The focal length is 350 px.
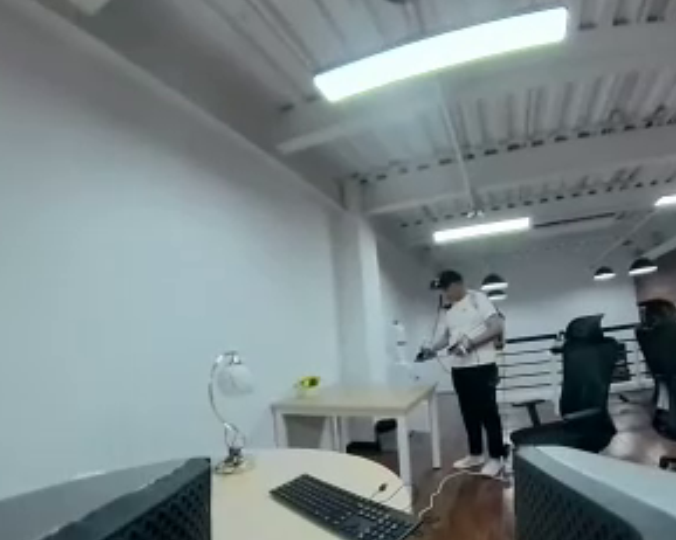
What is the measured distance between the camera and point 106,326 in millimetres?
1458

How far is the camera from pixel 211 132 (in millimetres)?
2256

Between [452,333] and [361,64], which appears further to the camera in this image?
[452,333]

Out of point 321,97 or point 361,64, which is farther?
point 321,97

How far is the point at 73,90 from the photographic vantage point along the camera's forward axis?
1.367 metres

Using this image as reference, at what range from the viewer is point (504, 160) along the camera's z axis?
3.468 m

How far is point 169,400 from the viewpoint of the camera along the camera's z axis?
169.9 cm

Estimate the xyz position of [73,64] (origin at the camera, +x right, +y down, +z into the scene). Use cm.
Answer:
(-126.7, -97.2, 135.6)

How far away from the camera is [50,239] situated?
4.148ft

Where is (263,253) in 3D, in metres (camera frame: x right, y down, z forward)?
(-0.562, -0.124, 2.643)

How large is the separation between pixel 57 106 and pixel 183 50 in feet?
2.907

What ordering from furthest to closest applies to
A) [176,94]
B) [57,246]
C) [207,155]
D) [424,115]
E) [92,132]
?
[424,115] > [207,155] > [176,94] > [92,132] > [57,246]

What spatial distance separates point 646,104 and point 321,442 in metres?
4.404

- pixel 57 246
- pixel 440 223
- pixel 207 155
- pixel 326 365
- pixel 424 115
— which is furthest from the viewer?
pixel 440 223

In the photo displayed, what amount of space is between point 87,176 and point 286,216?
172.0cm

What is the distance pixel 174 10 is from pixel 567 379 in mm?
3340

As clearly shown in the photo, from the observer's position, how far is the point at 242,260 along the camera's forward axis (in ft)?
7.912

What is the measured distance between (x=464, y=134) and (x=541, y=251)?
3.542 m

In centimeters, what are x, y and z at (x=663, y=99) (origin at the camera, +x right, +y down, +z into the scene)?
(295.8, -161.9, 232.6)

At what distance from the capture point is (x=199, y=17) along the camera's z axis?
1.756 m

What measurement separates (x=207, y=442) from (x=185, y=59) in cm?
225.5

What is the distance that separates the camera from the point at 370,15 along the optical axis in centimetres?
183.4

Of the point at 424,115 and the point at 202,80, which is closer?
the point at 202,80
